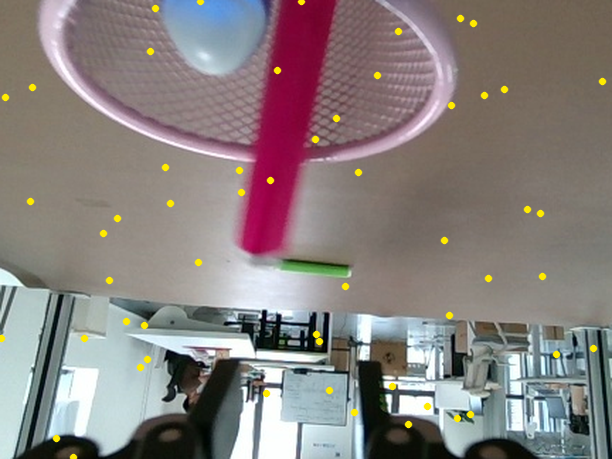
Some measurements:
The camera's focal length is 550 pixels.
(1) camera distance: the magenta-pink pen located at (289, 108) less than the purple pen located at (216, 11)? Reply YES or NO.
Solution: NO
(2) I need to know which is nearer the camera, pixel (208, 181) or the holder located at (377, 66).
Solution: It's the holder located at (377, 66).
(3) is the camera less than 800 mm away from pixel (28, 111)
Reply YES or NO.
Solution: YES
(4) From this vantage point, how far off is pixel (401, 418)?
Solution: Depth: 129 mm.
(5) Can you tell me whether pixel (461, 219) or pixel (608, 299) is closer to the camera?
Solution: Going with pixel (461, 219).
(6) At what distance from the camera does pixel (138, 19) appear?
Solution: I'd estimate 131 mm.
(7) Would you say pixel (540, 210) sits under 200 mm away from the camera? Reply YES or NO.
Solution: NO
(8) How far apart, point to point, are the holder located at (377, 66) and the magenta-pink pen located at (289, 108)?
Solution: Best guess: 25 mm.
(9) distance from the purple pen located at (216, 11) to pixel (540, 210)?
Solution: About 439 mm apart.
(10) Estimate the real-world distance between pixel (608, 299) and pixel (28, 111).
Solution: About 873 mm, straight-line.
